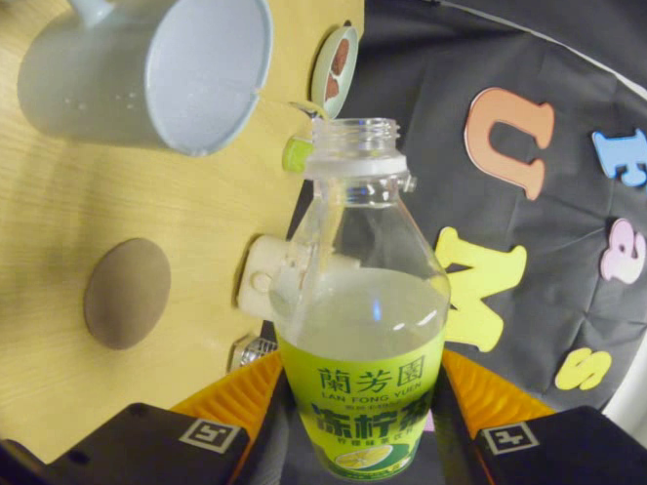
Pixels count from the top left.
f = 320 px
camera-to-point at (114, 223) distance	23 cm
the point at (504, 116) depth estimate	65 cm
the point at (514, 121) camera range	65 cm
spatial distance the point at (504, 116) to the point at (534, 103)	13 cm
